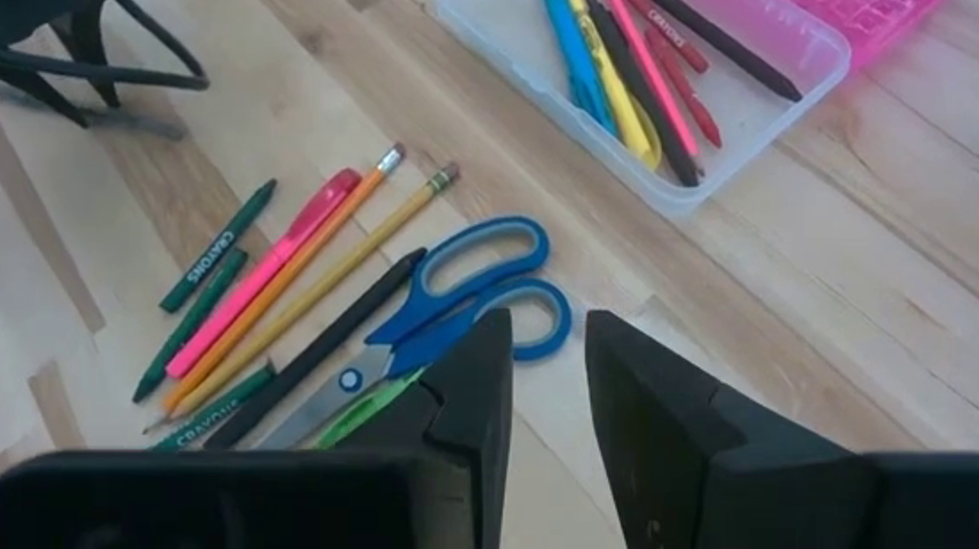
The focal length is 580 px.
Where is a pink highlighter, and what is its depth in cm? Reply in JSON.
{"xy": [343, 182], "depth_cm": 31.5}
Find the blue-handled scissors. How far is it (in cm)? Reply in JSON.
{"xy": [434, 318], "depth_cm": 27.9}
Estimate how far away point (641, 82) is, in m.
0.32
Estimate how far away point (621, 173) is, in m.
0.30
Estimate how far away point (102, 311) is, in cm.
30.1
